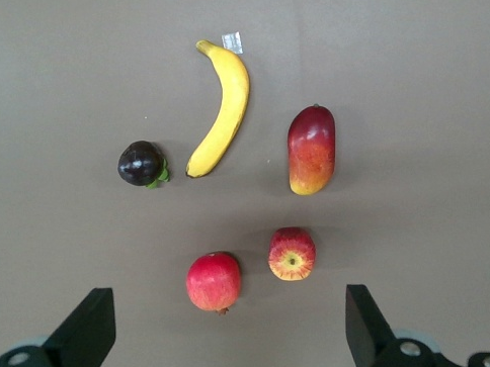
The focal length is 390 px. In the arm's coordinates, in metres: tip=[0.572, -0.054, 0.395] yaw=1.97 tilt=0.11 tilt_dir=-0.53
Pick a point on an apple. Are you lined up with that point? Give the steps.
Apple: at (291, 256)
Spot straight below the gripper: (275, 146)
Offset right in the image ≈ 0.021 m
Offset up in the image ≈ -0.138 m
Image right, in the arm's axes = (cos(yaw), sin(yaw)) = (cos(1.97), sin(1.97)) = (-0.389, 0.921)
Image up, in the arm's axes = (-sin(yaw), cos(yaw)) = (-0.921, -0.389)
Move = offset right * image right + offset up * image up = 0.021 * (-0.389, 0.921) + (-0.138) * (-0.921, -0.389) = (0.119, 0.073) m
Target = tip + move = (0.572, -0.054) + (0.119, 0.073) = (0.691, 0.019) m
Length of the move = sqrt(0.119^2 + 0.073^2) = 0.140 m
Lined up (within 0.02 m)? 0.140 >= 0.02, so no
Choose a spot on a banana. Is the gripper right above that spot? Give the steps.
Banana: at (230, 69)
Spot straight below the gripper: (275, 146)
Offset right in the image ≈ -0.058 m
Offset up in the image ≈ 0.108 m
Image right, in the arm's axes = (cos(yaw), sin(yaw)) = (cos(1.97), sin(1.97)) = (-0.389, 0.921)
Image up, in the arm's axes = (-sin(yaw), cos(yaw)) = (-0.921, -0.389)
Move = offset right * image right + offset up * image up = -0.058 * (-0.389, 0.921) + 0.108 * (-0.921, -0.389) = (-0.077, -0.095) m
Target = tip + move = (0.572, -0.054) + (-0.077, -0.095) = (0.495, -0.149) m
Length of the move = sqrt((-0.077)^2 + (-0.095)^2) = 0.122 m
Lined up (within 0.02 m)? 0.122 >= 0.02, so no
